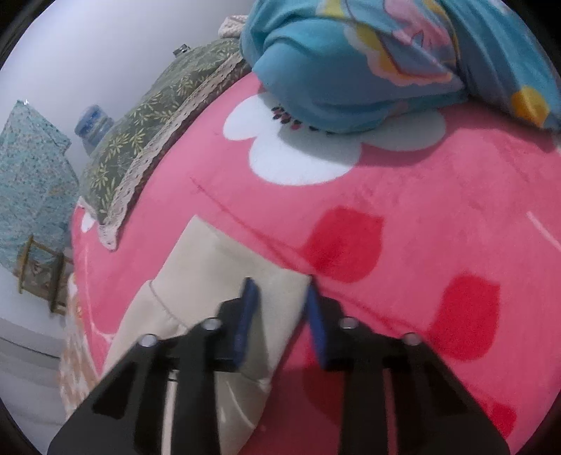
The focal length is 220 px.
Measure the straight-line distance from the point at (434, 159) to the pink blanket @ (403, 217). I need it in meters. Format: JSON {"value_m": 0.055}
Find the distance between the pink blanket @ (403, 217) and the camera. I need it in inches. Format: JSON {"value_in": 4.1}
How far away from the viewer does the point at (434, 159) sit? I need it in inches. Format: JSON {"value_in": 4.4}
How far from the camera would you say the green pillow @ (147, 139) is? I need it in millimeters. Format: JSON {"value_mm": 242}
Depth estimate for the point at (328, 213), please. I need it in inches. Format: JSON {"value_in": 4.9}
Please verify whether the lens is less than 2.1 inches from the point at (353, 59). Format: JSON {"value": false}
